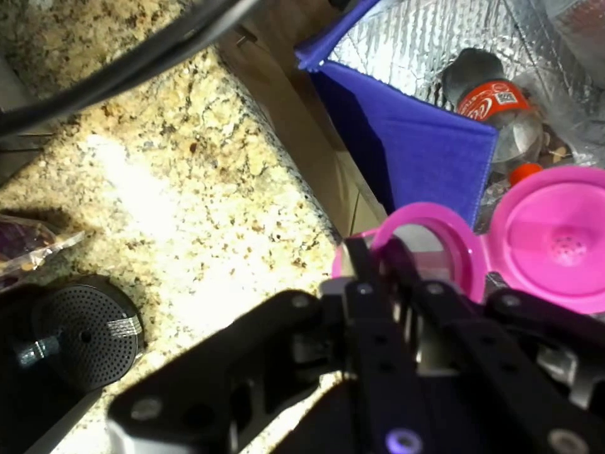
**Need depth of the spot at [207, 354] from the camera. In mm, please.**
100

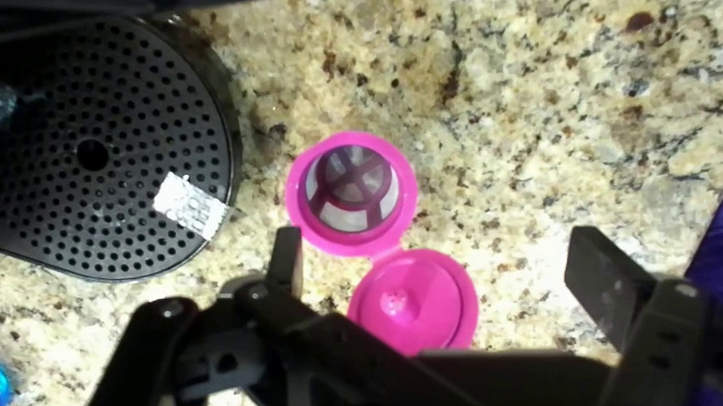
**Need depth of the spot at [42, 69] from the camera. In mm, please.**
191

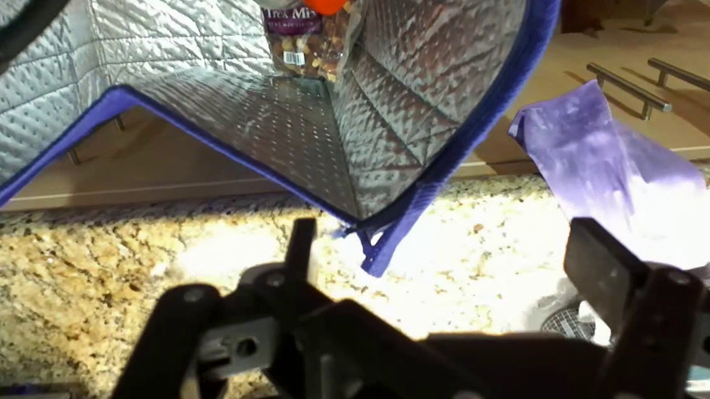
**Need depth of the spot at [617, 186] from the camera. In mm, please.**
368

